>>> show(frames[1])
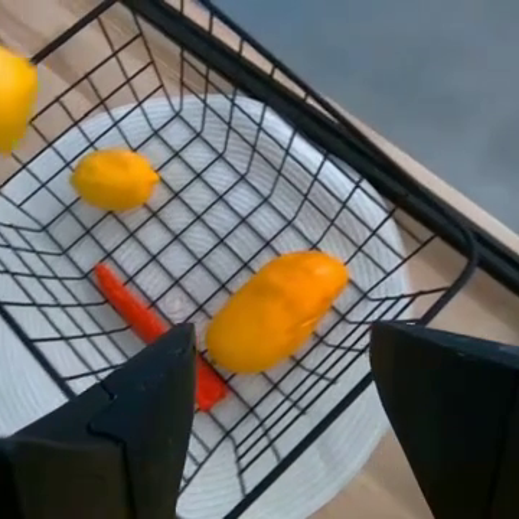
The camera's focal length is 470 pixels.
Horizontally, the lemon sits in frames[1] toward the left.
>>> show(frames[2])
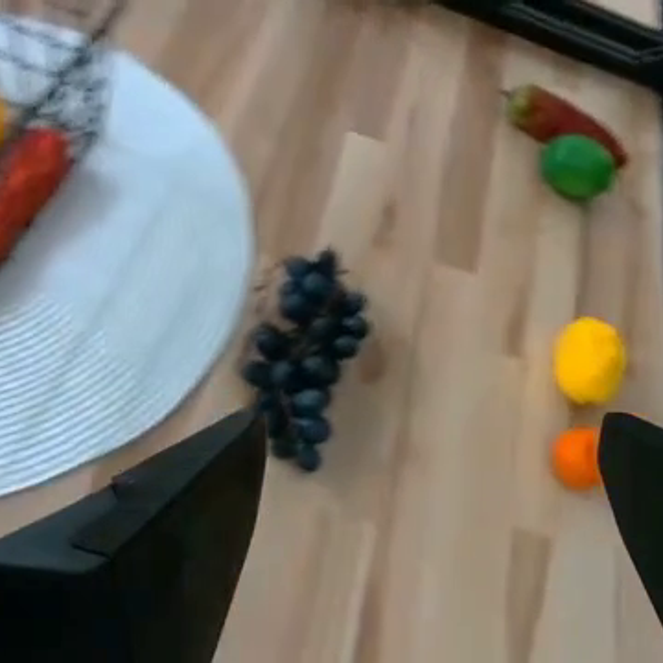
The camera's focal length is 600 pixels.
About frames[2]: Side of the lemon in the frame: right.
